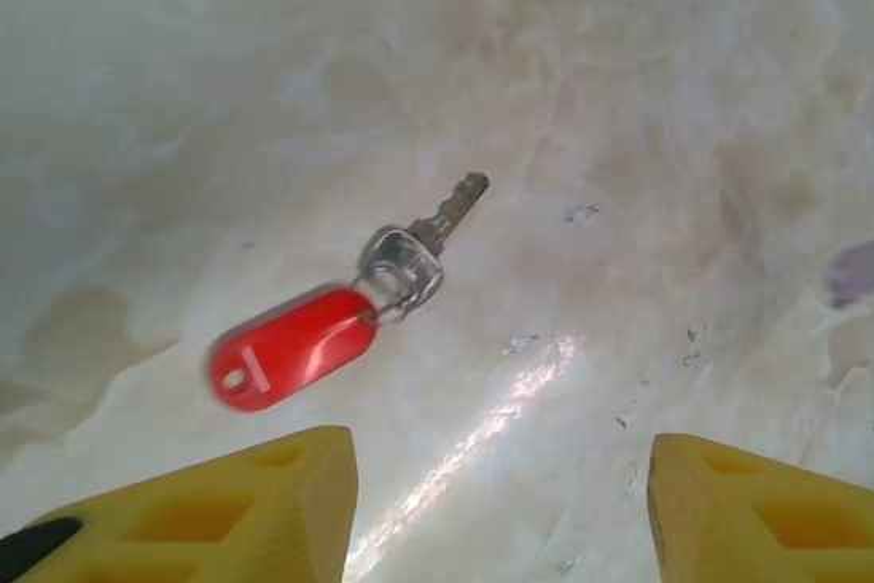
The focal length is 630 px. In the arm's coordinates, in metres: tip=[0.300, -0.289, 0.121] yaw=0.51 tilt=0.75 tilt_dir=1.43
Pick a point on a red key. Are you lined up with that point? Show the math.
Red key: pixel (303, 340)
Going straight down, the gripper lands at: (330, 384)
Error right in the image ≈ -0.010 m
Error up in the image ≈ 0.013 m
Image right, in the arm's axes = (cos(yaw), sin(yaw)) = (cos(0.51), sin(0.51)) = (0.873, 0.488)
Image up, in the arm's axes = (-sin(yaw), cos(yaw)) = (-0.488, 0.873)
Move = error right × image right + error up × image up = -0.010 × (0.873, 0.488) + 0.013 × (-0.488, 0.873) = (-0.015, 0.006) m
Goal = tip + move = (0.300, -0.289) + (-0.015, 0.006) = (0.285, -0.283) m
Distance to move = √((-0.015)² + 0.006²) = 0.016 m
Lined up (within 0.02 m)? 0.016 < 0.02, so yes
